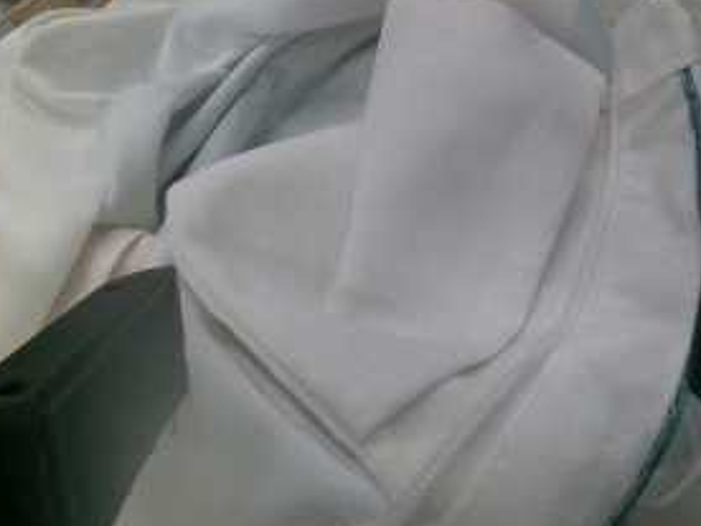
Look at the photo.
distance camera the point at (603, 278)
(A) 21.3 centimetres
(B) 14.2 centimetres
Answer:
(B)
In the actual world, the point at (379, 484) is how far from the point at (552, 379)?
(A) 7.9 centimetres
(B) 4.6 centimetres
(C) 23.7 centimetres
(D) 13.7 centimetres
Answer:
(B)
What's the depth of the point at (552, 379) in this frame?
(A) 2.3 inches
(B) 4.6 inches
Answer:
(B)
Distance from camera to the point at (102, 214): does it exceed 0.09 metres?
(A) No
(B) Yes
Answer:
(B)
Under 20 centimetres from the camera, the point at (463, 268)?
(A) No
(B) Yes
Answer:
(B)
